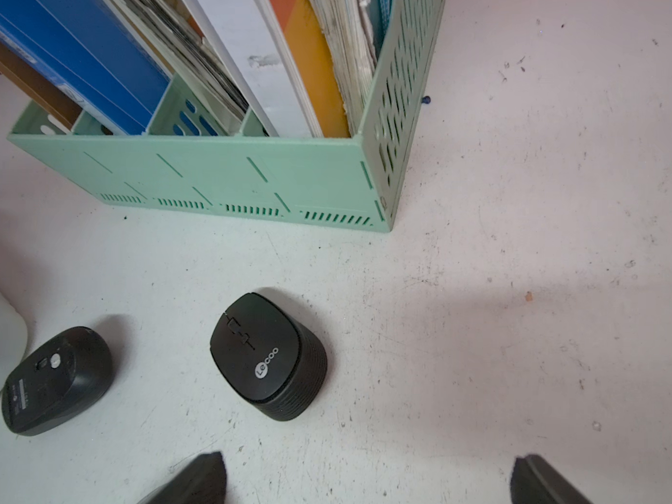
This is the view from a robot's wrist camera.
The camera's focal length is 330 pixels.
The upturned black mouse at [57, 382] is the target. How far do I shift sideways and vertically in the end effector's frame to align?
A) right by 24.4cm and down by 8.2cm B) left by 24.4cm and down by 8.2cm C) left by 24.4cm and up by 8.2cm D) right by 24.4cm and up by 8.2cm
B

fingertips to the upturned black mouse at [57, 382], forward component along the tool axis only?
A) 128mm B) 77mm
A

